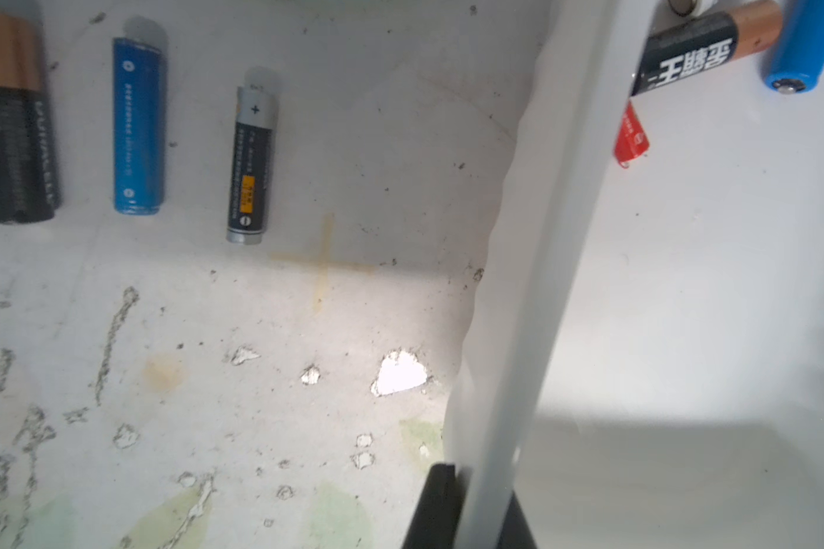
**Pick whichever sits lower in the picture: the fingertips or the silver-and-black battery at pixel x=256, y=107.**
The fingertips.

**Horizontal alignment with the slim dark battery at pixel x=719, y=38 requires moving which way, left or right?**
Right.

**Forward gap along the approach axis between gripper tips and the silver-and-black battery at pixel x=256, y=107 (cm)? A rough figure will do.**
5 cm.

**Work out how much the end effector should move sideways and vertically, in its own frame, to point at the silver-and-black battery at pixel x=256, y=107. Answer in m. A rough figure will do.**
0.06 m to the left / 0.07 m up.

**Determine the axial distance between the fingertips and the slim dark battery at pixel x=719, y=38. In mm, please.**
64 mm.

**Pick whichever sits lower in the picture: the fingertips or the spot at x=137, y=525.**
The spot at x=137, y=525.

